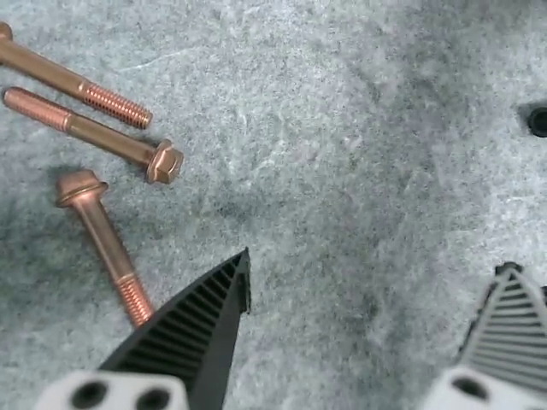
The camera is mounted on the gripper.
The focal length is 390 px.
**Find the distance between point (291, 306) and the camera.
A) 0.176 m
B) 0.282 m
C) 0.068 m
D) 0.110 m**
A

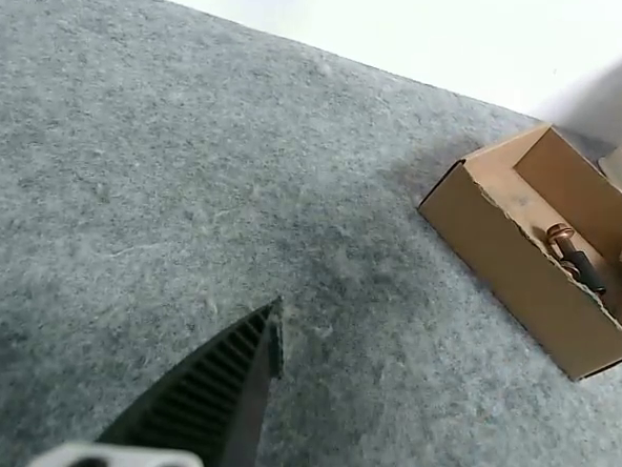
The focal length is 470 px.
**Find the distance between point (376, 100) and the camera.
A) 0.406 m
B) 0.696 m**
A

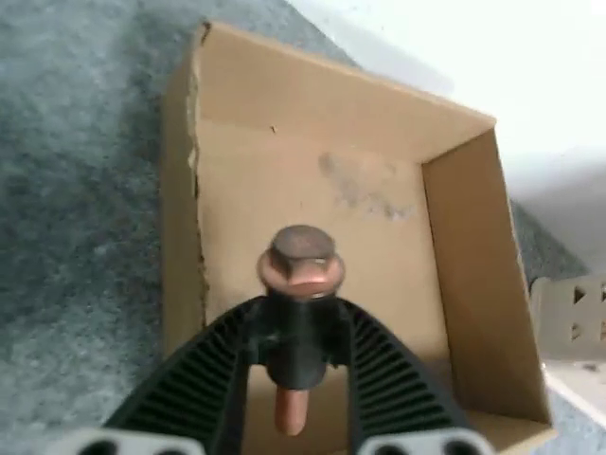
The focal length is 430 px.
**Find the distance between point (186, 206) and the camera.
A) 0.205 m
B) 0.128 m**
B

